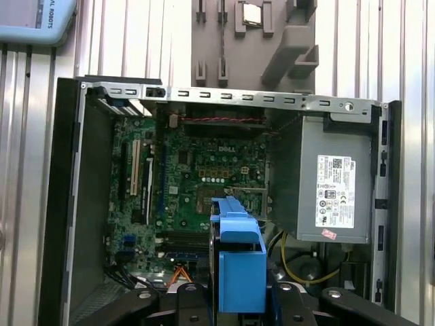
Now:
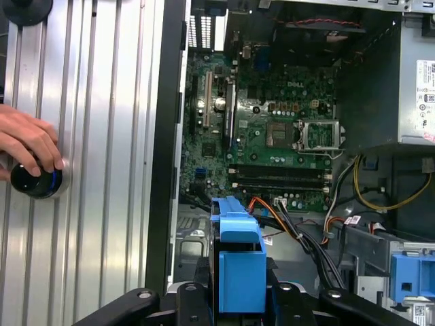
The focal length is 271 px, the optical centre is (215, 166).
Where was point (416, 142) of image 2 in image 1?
[316, 239]
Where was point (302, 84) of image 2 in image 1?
[234, 149]
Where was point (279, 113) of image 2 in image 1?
[208, 179]
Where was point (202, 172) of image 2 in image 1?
[130, 239]
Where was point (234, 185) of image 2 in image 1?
[159, 255]
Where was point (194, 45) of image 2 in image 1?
[122, 113]
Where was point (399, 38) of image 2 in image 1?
[301, 132]
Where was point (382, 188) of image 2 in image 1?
[314, 253]
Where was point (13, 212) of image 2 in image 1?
out of view
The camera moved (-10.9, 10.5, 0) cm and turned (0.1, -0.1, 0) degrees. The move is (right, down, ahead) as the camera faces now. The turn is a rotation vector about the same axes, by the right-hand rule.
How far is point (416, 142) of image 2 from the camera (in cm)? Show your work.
In image 1: (316, 239)
Lens distortion: small
With the camera's turn undone = (316, 239) rotated by (-0.1, 0.1, 0) degrees = (317, 240)
Disparity in x = 317 − 416 = -99 px
Pixels from centre = 317 − 215 = 102 px
Depth = (focal length × move right − pixels from centre × move ahead) / disparity = (271 × (-10.9) − 102 × 0) / (-99) = (-2953.9 − 0) / (-99) = -2953.9 / (-99) = 29.8 cm
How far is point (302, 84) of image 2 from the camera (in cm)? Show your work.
In image 1: (234, 149)
Lens distortion: small
With the camera's turn undone = (234, 149) rotated by (-0.1, 0.1, 0) degrees = (234, 149)
Disparity in x = 234 − 302 = -68 px
Pixels from centre = 234 − 215 = 19 px
Depth = (focal length × move right − pixels from centre × move ahead) / disparity = (271 × (-10.9) − 19 × 0) / (-68) = (-2953.9 − 0) / (-68) = -2953.9 / (-68) = 43.4 cm
